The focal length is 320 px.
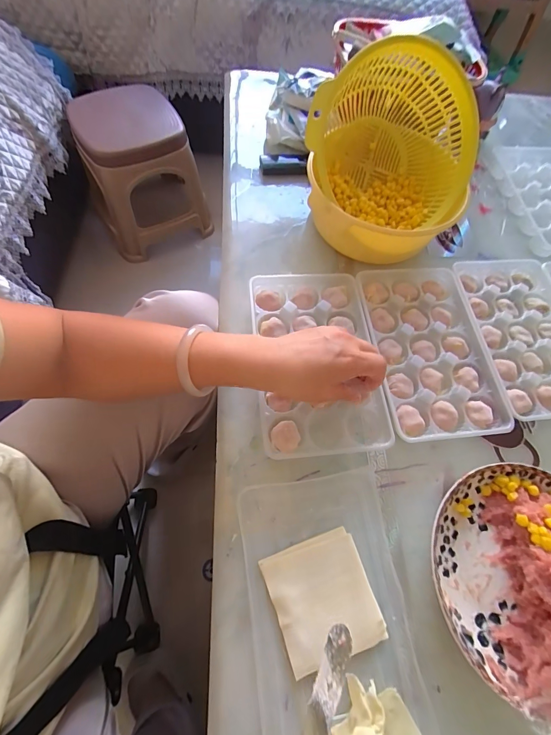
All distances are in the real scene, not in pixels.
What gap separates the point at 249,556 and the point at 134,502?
19.46 inches

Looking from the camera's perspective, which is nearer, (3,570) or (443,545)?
(3,570)

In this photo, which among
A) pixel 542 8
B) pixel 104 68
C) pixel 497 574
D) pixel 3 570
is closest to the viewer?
pixel 3 570

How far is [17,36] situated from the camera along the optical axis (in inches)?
28.01

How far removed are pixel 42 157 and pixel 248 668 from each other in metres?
0.990

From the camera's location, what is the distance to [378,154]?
47.5 cm

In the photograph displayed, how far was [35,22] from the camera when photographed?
33.47 inches

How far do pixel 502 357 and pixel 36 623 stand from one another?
1.892 ft

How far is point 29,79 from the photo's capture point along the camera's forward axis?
0.717 m

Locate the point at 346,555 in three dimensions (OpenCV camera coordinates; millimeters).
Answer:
(68, 179, 310)

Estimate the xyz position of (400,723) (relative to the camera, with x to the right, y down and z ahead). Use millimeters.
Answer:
(103, 293, 267)

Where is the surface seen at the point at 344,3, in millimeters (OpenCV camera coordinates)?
(177, -932, 831)

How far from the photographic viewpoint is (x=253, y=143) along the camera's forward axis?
23.26 inches

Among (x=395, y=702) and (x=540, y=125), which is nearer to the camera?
(x=395, y=702)

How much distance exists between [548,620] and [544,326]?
1.102ft

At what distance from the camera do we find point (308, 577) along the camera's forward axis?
0.980ft

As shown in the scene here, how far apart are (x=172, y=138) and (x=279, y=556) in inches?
34.71

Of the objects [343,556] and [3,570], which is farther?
[343,556]

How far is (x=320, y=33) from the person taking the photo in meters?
0.838

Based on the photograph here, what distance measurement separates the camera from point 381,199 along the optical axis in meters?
0.478

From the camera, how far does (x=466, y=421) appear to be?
36.8cm

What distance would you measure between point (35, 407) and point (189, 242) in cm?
67.8

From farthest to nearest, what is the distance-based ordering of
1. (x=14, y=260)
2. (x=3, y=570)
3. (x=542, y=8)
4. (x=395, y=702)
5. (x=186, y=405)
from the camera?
1. (x=542, y=8)
2. (x=14, y=260)
3. (x=186, y=405)
4. (x=395, y=702)
5. (x=3, y=570)
